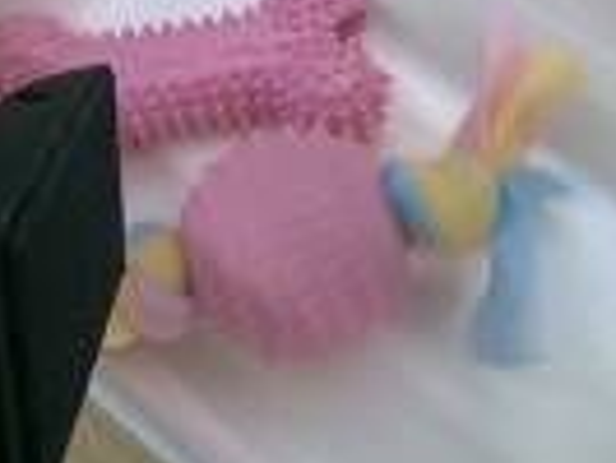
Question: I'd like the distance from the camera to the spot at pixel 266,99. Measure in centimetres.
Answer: 27.3 centimetres.

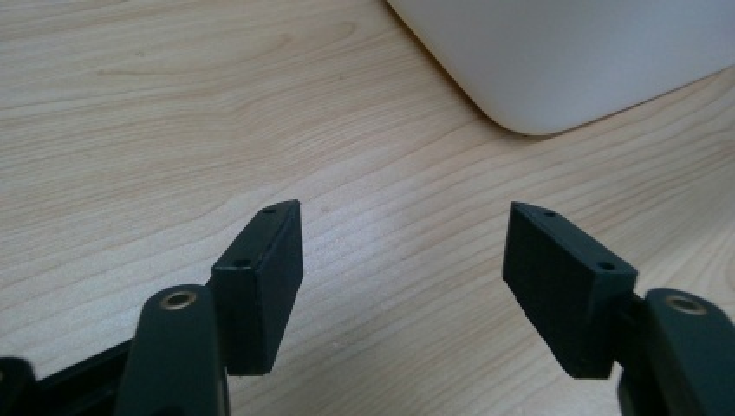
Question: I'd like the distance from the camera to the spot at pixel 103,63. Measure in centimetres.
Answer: 18.7 centimetres.

